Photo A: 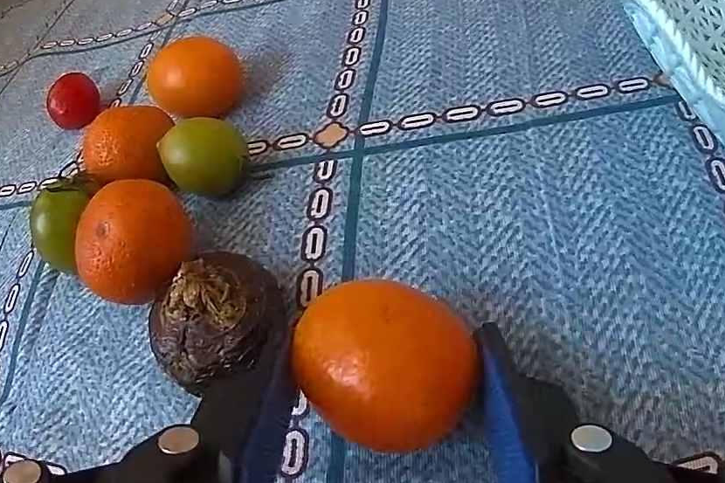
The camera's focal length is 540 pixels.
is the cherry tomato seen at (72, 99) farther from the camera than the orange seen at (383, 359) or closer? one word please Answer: farther
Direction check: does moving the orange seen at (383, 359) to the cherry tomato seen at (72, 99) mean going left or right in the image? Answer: left
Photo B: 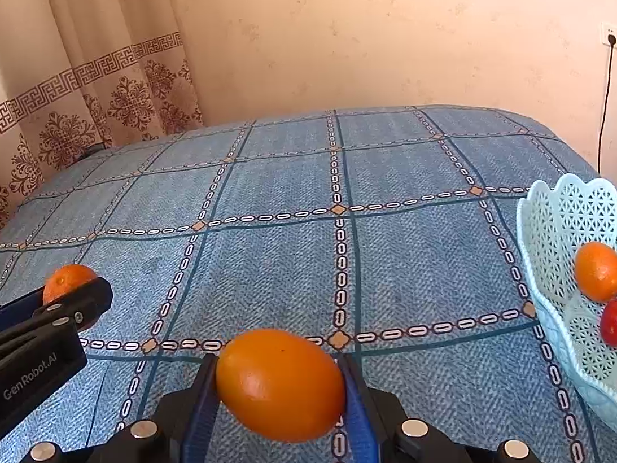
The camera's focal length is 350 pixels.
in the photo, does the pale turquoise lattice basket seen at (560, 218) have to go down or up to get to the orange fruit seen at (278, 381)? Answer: down
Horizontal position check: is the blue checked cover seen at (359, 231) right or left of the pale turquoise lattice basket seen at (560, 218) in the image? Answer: left
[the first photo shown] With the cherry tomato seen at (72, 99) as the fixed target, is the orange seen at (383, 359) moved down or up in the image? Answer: up
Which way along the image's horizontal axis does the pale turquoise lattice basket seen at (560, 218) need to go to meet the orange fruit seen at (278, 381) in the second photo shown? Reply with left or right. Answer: left
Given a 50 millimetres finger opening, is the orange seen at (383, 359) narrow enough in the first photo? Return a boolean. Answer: true
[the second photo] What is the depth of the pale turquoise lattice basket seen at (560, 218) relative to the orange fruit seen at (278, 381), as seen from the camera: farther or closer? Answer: farther
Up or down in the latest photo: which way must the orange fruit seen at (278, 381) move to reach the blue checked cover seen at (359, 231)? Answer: up
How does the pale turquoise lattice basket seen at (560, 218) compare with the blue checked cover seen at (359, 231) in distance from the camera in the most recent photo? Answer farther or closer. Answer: closer
